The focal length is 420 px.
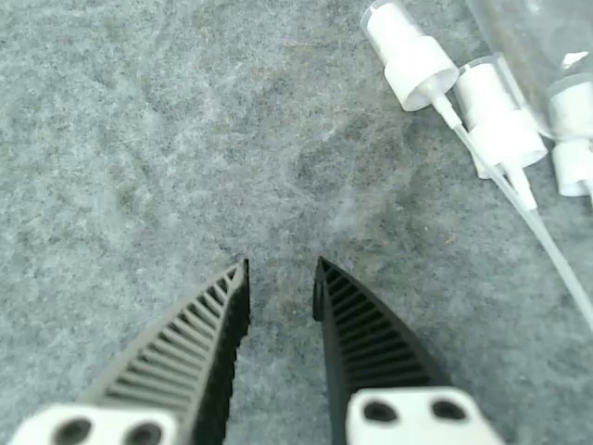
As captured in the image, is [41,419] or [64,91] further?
[64,91]

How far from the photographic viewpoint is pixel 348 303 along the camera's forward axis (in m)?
0.114

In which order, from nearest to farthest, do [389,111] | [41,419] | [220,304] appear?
1. [41,419]
2. [220,304]
3. [389,111]

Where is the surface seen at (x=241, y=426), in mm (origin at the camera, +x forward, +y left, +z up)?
(135, 18, -64)

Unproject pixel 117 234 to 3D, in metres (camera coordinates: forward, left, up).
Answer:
(0.150, 0.064, -0.003)

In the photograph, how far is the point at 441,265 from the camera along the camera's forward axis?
14.3 cm

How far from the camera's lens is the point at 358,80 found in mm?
160

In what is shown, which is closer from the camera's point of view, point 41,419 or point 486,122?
point 41,419

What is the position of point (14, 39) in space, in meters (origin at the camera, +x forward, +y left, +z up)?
(0.170, 0.115, 0.076)

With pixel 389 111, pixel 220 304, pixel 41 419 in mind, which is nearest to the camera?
pixel 41 419

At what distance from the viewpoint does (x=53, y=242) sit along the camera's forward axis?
0.492 ft

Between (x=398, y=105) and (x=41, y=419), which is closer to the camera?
(x=41, y=419)

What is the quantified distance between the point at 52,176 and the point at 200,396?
0.115 m

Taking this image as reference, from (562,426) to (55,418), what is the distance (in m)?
0.142

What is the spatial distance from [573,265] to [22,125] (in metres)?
0.206

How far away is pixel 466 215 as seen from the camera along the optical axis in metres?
0.147

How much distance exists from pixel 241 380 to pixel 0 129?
0.132m

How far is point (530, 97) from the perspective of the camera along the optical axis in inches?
6.19

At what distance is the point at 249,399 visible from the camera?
0.136 metres

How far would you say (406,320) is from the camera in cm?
14.0

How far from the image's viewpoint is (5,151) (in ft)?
0.521

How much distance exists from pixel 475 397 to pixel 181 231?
0.112 metres

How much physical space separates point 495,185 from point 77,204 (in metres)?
0.151
